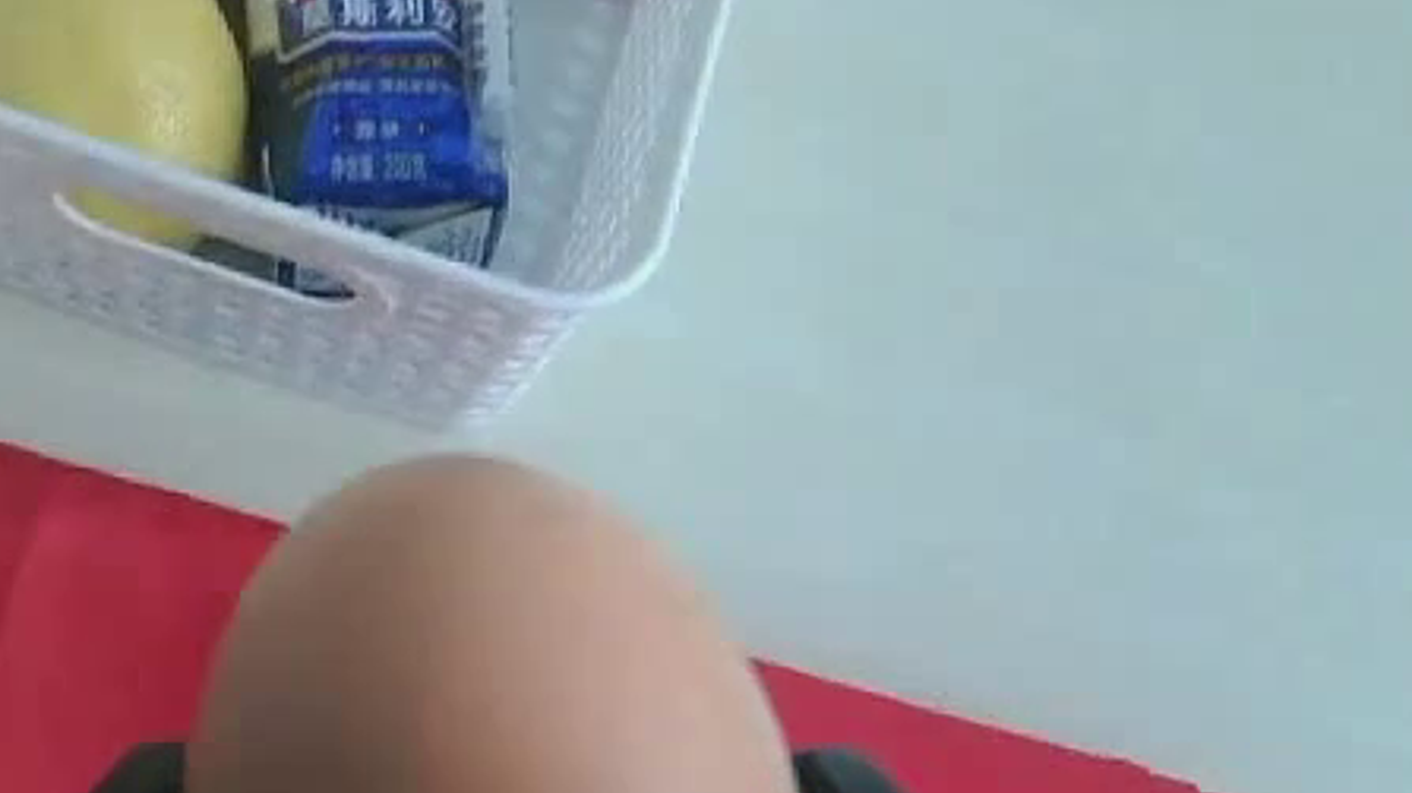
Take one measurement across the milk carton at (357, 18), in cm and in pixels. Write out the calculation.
True span ≈ 5.2 cm
Edge pixels: (244, 24), (505, 11)
Apparent span = √((505 − 244)² + (24 − 11)²) = 261 px
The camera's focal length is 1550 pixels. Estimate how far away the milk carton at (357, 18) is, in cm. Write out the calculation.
Depth = focal length × true span / apparent span = 1550 × 5.2 / 261 = 30.9 cm
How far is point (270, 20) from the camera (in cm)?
30.6
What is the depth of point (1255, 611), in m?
0.348
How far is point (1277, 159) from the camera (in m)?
0.393
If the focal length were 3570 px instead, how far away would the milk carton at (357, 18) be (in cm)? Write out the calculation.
Depth = focal length × true span / apparent span = 3570 × 5.2 / 261 = 71.1 cm
